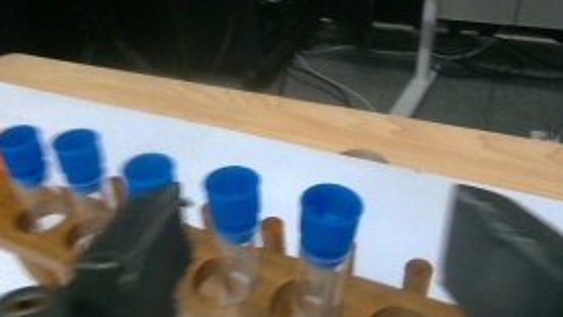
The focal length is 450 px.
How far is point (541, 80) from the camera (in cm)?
160.6
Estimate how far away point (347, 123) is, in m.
0.41
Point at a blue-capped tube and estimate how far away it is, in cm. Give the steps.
Position in the image: (15, 142)
Edge pixels: (12, 127), (42, 216)
Size in pixels = √((42 − 12)² + (216 − 127)²) = 94 px
Real size ≈ 3.6 cm
Distance from the camera = focal length × real size / size in pixels = 450 × 3.6 / 94 = 17.2 cm
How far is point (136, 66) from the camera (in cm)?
160.1
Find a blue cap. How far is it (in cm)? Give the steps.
Position in the image: (232, 183)
Edge pixels: (232, 166), (232, 242)
Size in pixels = 242 − 166 = 76 px
Real size ≈ 2.2 cm
Distance from the camera = focal length × real size / size in pixels = 450 × 2.2 / 76 = 13.0 cm
